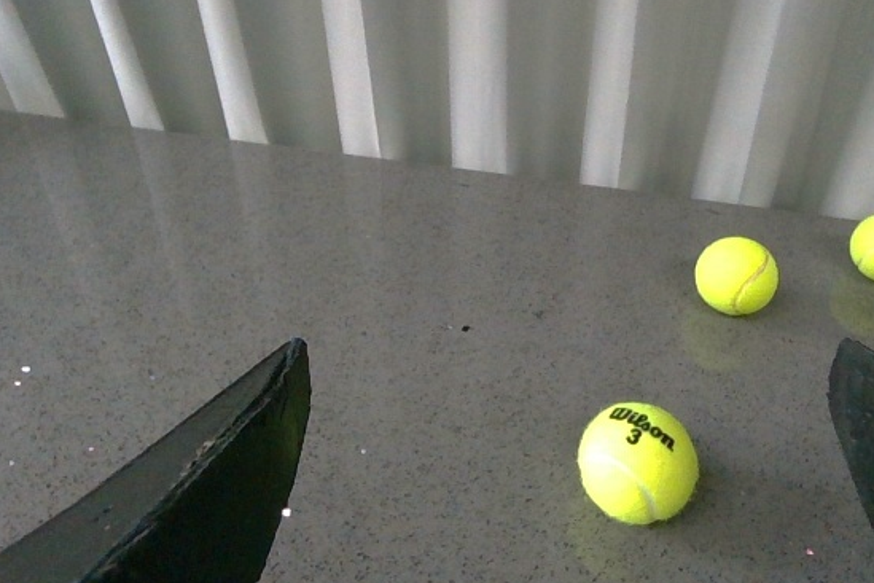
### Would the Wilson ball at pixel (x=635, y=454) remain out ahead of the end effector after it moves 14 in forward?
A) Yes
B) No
B)

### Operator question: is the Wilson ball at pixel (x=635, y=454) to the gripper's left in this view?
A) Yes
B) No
B)

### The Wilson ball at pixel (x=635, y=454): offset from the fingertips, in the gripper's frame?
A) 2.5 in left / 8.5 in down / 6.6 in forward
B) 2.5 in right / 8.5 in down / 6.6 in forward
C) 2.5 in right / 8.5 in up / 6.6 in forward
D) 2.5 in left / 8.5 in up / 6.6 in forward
B)

